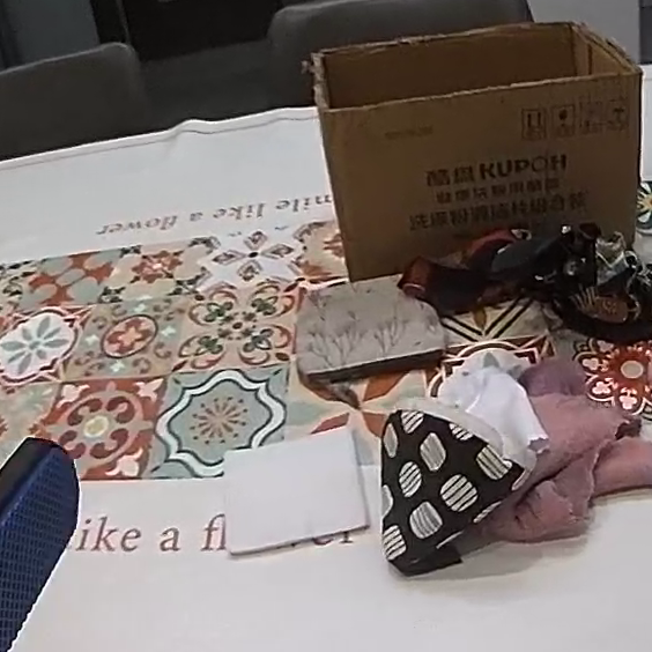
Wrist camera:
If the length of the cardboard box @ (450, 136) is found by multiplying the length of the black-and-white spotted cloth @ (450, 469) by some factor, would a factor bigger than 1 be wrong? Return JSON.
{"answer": "no"}
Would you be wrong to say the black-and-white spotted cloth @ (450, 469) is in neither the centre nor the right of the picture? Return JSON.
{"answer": "yes"}
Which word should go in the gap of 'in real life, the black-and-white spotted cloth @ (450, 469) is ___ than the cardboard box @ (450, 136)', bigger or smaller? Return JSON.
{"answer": "smaller"}
